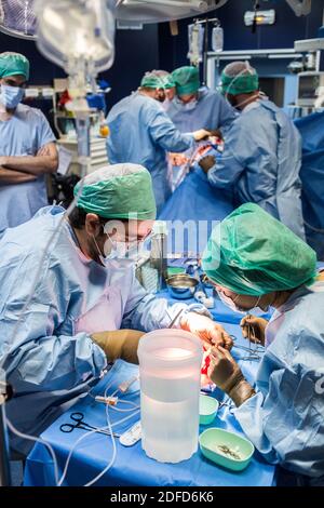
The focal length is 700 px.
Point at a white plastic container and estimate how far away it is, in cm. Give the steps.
Position in the image: (170, 393)
Opposite edges: (170, 329), (170, 462)
Size in the image = 462 - 329 = 133 px
Real size: about 25.9 cm
Distance = focal length * real size / size in the image = 700 * 25.9 / 133 = 136.3 cm
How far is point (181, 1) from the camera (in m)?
1.72
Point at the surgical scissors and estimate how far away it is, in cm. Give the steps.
Position in the image: (82, 425)
Opposite edges: (63, 424), (119, 435)
Size in the image = sqrt((119 - 63)^2 + (435 - 424)^2) = 57 px
Real size: about 12.0 cm
Distance = focal length * real size / size in the image = 700 * 12.0 / 57 = 147.4 cm
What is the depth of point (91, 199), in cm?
160.3
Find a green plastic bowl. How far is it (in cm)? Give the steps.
Position in the image: (230, 443)
Opposite edges: (199, 437), (251, 458)
Size in the image = sqrt((251 - 199)^2 + (458 - 437)^2) = 56 px
Real size: about 11.2 cm
Distance = focal length * real size / size in the image = 700 * 11.2 / 56 = 140.0 cm
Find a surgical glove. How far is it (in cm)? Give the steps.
Position in the image: (229, 376)
Opposite edges: (212, 349), (244, 401)
Size in the image = sqrt((244 - 212)^2 + (401 - 349)^2) = 61 px
Real size: about 13.3 cm
Distance = focal length * real size / size in the image = 700 * 13.3 / 61 = 152.6 cm
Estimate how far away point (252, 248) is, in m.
1.44
